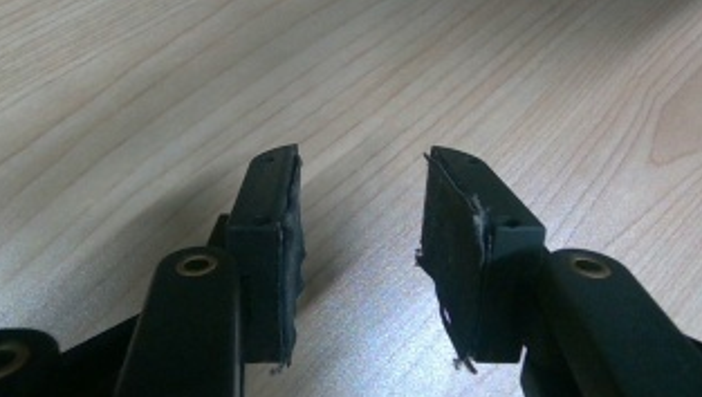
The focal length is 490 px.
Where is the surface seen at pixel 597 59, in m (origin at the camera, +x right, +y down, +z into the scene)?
(0.089, -0.050, 0.179)

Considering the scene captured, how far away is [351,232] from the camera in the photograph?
13.7 centimetres

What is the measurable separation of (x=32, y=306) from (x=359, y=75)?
0.354 feet

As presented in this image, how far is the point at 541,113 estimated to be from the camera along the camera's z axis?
0.543 feet

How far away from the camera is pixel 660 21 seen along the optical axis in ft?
0.633

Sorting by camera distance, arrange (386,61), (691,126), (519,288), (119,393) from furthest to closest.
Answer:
(691,126), (386,61), (519,288), (119,393)

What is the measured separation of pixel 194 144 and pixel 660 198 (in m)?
0.152

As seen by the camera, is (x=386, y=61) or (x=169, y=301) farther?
(x=386, y=61)

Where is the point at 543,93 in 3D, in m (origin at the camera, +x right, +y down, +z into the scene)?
(0.065, -0.036, 0.168)

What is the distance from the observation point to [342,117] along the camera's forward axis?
14.5 centimetres

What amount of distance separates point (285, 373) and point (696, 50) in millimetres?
194

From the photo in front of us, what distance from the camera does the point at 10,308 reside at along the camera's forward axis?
0.109m

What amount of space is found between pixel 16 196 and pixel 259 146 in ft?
0.203

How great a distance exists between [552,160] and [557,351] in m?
0.104

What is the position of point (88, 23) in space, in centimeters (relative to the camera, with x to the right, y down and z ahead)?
(-7.4, -5.0, 13.0)

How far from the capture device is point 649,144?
0.175 m

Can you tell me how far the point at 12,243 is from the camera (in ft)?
0.368

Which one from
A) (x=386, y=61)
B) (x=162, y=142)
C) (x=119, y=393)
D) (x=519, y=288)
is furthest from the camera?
(x=386, y=61)

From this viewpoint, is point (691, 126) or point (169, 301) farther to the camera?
point (691, 126)

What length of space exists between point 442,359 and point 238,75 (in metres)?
0.098

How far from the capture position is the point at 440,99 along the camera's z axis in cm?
15.6

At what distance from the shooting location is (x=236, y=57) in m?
0.140

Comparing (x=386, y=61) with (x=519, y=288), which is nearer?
(x=519, y=288)
